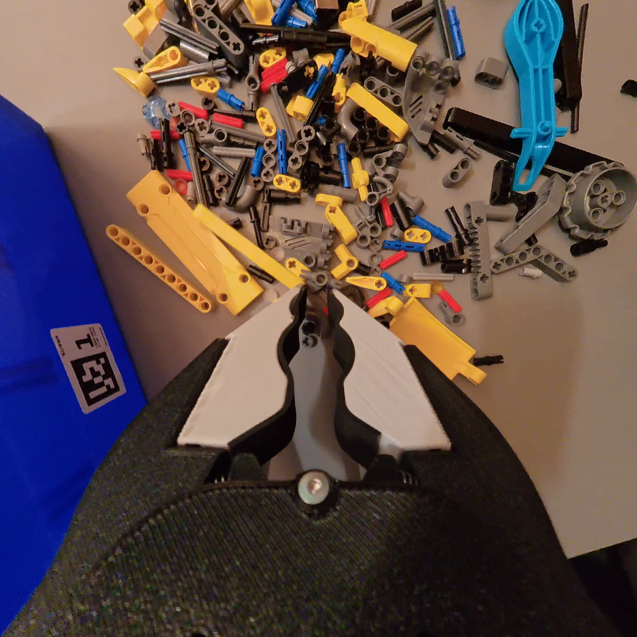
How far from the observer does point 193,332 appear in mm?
163

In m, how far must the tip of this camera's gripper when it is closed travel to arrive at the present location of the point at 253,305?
0.041

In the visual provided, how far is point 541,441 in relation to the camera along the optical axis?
0.556 ft

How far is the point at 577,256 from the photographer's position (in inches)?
6.26

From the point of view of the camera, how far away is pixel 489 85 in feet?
0.495

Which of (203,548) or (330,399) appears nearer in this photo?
(203,548)

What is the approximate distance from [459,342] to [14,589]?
0.652ft

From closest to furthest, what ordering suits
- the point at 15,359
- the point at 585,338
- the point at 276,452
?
the point at 276,452 < the point at 15,359 < the point at 585,338

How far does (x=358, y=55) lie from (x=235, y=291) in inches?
5.64

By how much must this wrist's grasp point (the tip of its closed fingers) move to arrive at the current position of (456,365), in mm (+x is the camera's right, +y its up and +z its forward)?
(82, -42, 6)

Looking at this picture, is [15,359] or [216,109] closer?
[15,359]

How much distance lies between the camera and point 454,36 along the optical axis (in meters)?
0.145

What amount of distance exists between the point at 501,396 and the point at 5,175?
27.8cm

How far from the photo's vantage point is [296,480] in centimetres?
5.6

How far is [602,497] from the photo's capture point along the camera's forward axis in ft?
0.566

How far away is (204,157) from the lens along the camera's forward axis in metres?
0.151

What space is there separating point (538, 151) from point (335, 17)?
131 millimetres

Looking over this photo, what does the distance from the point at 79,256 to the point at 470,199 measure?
22.2 cm

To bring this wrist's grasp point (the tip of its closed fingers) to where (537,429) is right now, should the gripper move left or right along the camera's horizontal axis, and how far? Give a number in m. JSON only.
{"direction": "right", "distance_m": 0.138}

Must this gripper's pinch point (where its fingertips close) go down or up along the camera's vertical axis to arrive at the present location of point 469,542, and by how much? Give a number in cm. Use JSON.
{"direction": "down", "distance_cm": 5.2}

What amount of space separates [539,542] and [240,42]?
218 millimetres

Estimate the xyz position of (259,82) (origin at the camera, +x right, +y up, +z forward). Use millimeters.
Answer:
(-32, 130, 148)

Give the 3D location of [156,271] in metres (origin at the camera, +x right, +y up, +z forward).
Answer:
(-0.092, 0.026, 0.151)

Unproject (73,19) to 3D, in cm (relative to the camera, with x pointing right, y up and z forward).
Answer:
(-13.5, 16.4, 14.7)

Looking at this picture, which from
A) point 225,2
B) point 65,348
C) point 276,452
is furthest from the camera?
point 225,2

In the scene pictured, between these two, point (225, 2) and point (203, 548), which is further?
point (225, 2)

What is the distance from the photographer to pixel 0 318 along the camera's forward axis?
9.6 cm
